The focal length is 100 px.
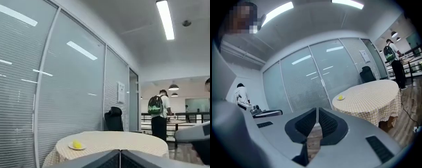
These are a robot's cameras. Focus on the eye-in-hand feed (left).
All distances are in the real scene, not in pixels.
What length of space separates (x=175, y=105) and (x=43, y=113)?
4896 mm

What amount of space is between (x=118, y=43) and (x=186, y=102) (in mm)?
3839

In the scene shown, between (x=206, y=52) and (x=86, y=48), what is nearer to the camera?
(x=86, y=48)

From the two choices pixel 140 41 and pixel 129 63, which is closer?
pixel 129 63

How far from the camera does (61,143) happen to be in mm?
765

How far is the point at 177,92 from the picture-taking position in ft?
12.815

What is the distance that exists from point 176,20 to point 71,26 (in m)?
2.673

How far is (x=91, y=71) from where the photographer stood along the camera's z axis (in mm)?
1684

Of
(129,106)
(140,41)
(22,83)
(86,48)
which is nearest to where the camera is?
(22,83)

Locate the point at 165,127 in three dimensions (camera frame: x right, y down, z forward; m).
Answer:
(1.438, 1.019, 2.130)

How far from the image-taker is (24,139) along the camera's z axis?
77.4 centimetres

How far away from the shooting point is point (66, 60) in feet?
4.356

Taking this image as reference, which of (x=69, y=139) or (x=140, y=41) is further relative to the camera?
(x=140, y=41)

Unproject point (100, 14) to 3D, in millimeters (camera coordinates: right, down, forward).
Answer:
(-119, -1496, 2120)

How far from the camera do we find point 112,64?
2.233 meters

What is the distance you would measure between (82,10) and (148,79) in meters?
2.858

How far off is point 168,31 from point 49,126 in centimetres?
282.4

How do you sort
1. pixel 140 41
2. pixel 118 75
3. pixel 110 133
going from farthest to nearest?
pixel 140 41 → pixel 118 75 → pixel 110 133

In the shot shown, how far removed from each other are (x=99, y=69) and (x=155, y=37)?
254.1 cm

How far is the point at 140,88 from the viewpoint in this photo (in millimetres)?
3523

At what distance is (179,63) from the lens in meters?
2.967

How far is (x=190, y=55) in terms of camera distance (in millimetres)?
2788

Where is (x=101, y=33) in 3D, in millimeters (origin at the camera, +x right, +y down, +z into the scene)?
(-86, -1006, 2042)
